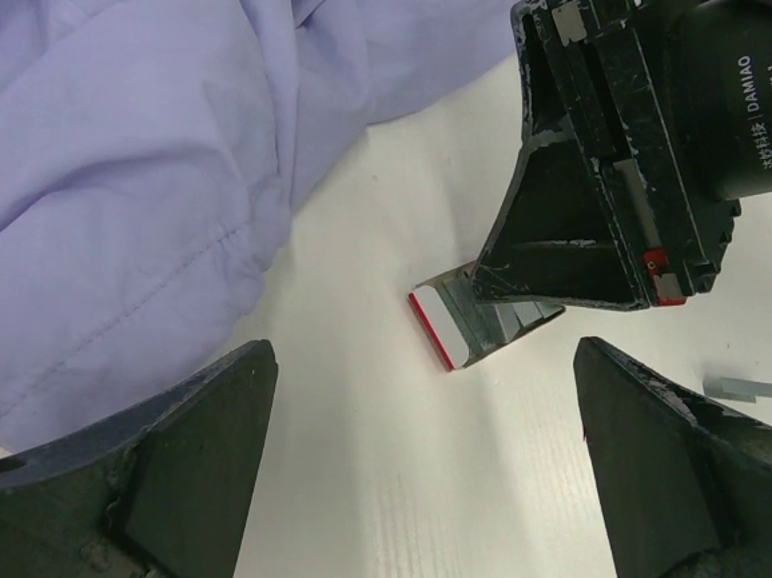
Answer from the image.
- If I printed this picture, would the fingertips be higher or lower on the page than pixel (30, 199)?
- In the picture, the fingertips appear lower than pixel (30, 199).
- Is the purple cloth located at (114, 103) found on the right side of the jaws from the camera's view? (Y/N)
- N
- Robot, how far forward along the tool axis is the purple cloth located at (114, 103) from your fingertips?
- Around 5.8 cm to go.
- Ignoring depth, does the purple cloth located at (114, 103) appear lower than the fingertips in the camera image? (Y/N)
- N.
